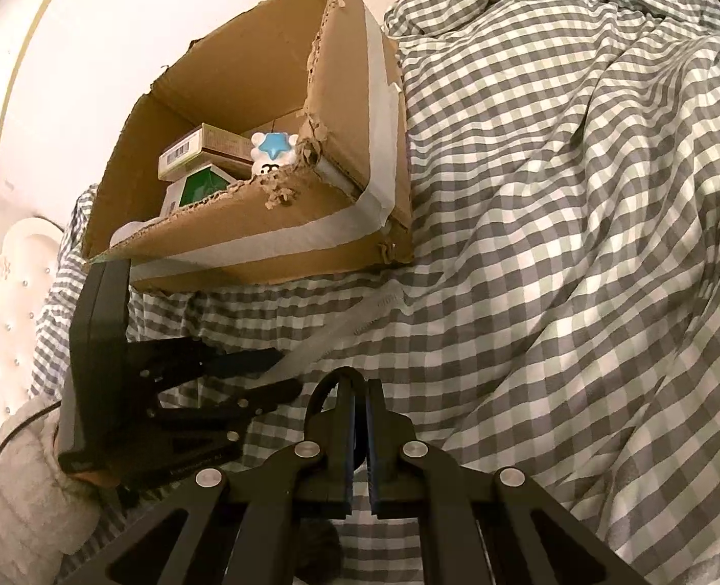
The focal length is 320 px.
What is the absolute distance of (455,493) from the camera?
0.06 meters

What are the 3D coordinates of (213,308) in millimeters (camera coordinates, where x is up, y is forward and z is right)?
(-13, 256, -128)

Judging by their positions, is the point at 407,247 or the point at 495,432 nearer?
the point at 495,432

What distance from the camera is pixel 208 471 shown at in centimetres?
6.3

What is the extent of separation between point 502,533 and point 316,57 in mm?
190

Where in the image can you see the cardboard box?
(357, 131)

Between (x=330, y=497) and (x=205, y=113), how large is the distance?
0.41 metres

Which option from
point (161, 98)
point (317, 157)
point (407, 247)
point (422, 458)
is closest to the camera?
point (422, 458)

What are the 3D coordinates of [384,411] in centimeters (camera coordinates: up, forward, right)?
(-3.8, 9.6, 0.8)

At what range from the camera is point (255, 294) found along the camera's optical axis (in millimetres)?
249

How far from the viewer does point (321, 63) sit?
120 millimetres

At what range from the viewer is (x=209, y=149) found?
239mm

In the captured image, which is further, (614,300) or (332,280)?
(332,280)

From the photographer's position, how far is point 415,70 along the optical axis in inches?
10.51

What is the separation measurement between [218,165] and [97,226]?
144 mm

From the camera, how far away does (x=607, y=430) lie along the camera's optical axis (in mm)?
104

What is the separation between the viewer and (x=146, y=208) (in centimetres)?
28.3

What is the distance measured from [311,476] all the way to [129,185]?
0.35 m
